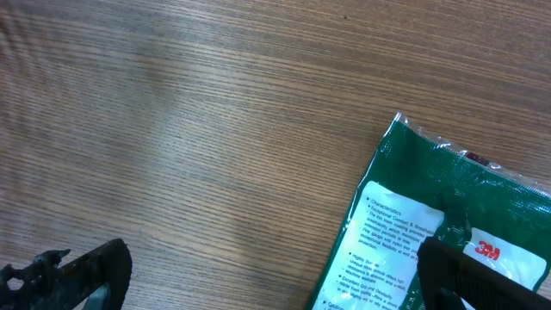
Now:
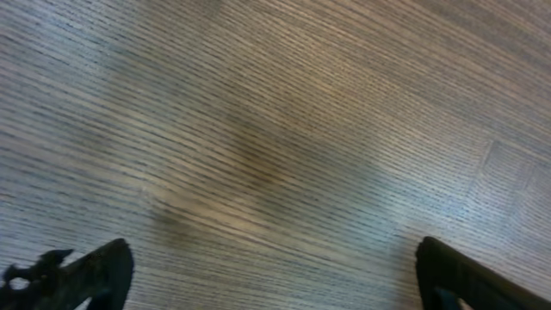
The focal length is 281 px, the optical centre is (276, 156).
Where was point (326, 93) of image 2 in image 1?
[259, 147]
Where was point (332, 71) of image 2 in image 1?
[261, 130]
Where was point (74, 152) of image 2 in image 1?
[99, 211]
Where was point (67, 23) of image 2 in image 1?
[89, 134]
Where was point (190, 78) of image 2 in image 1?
[163, 154]
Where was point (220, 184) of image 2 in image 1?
[192, 222]
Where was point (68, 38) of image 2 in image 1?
[90, 142]
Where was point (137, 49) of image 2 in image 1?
[128, 141]
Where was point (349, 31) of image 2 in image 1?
[269, 99]
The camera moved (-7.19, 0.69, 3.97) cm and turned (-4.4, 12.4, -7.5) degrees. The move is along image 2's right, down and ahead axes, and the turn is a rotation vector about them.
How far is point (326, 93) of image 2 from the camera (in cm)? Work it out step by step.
Match in image 1: (259, 147)
Lens distortion: small
Without the rotation = (259, 147) rotated by (4.4, -12.4, 7.5) degrees = (199, 118)
Shift in x = 199 - 326 = -127 px
Pixels from centre = 199 - 276 = -77 px
Depth = (focal length * move right - pixels from centre * move ahead) / shift = (281 * (-7.19) - (-77) * 3.97) / (-127) = (-2020.39 - (-305.69)) / (-127) = -1714.7 / (-127) = 13.5 cm
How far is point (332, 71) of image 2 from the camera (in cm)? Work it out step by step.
Match in image 1: (261, 130)
Lens distortion: small
Without the rotation = (261, 130) rotated by (4.4, -12.4, 7.5) degrees = (203, 101)
Shift in x = 203 - 332 = -129 px
Pixels from centre = 203 - 276 = -73 px
Depth = (focal length * move right - pixels from centre * move ahead) / shift = (281 * (-7.19) - (-73) * 3.97) / (-129) = (-2020.39 - (-289.81)) / (-129) = -1730.58 / (-129) = 13.4 cm
